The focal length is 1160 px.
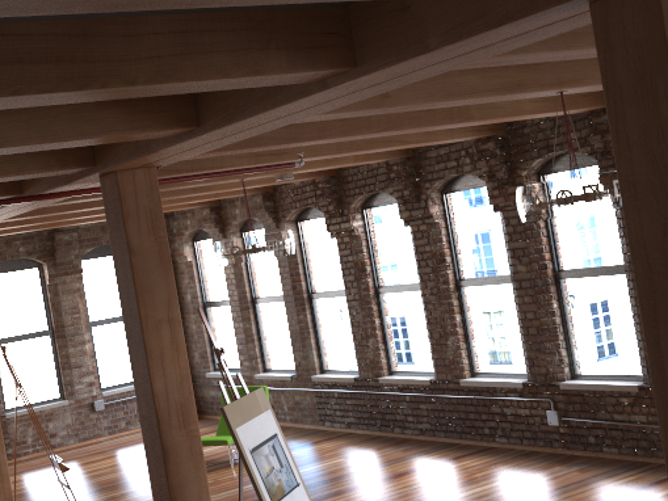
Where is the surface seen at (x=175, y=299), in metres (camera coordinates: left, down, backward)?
(1.05, 0.32, -7.61)

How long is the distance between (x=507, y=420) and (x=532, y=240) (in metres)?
1.93

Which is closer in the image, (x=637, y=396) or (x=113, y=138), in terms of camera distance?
(x=113, y=138)

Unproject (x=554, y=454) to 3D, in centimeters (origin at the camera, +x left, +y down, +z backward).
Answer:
(-211, 196, -1137)

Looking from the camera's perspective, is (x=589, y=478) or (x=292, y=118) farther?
(x=589, y=478)

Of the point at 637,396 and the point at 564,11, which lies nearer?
the point at 564,11

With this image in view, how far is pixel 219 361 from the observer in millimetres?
6981

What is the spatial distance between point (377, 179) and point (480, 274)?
170 cm

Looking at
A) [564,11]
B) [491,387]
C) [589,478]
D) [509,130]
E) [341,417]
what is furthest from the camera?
[341,417]

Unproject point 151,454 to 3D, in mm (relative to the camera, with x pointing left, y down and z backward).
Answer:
(1206, 1349, -7620)

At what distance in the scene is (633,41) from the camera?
154 inches

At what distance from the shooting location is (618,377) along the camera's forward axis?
1087 centimetres

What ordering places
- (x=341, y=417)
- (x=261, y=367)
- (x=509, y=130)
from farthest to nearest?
(x=261, y=367)
(x=341, y=417)
(x=509, y=130)

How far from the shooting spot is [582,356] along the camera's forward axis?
1122cm

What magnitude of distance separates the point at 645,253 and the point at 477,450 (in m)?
8.39

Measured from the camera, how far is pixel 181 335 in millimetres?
7609

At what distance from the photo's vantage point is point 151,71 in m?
4.40

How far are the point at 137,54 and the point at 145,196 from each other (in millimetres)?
3234

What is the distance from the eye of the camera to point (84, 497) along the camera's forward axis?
12775 mm

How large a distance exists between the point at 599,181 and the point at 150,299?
2.95 metres

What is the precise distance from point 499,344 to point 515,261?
1.06 meters

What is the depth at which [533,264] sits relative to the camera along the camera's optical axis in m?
11.4

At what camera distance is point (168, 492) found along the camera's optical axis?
7.48 meters
